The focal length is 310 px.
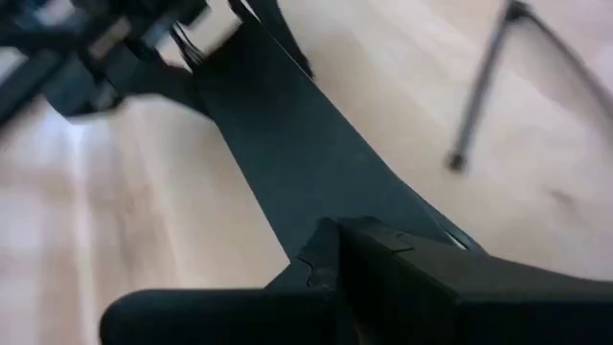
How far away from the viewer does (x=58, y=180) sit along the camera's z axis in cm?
27.3

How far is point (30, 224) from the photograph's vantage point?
268 mm

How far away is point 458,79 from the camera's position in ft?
0.52

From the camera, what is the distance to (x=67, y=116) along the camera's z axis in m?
0.17

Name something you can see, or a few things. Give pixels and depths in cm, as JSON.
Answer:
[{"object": "loose ziptie", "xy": [480, 105], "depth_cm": 15.0}, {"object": "lid", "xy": [286, 164], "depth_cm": 15.6}]

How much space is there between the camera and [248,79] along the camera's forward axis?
0.582 ft

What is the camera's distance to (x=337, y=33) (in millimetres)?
201

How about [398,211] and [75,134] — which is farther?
[75,134]

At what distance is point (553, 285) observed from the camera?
0.146 ft

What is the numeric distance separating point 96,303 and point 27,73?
14.8 cm

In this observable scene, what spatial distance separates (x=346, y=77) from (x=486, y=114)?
0.08m

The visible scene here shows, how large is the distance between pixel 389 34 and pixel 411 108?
53 millimetres

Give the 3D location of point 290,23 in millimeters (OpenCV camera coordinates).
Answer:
(-12, -108, 221)

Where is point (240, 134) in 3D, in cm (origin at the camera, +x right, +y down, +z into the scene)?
(-3.7, -2.2, 17.1)

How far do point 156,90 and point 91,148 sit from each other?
137mm

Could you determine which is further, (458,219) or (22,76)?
(22,76)

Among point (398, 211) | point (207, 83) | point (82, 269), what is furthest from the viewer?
point (82, 269)

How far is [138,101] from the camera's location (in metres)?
0.27
